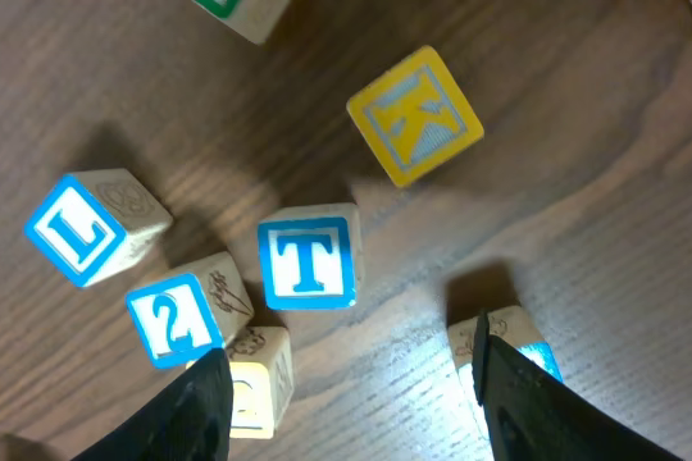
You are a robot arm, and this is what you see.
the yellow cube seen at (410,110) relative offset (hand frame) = 1 in right, then 2 in up, then 2 in forward
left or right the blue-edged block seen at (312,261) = Left
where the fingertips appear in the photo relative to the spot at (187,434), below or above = Above
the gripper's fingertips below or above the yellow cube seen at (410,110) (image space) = Below
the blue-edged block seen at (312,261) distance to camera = 5 in
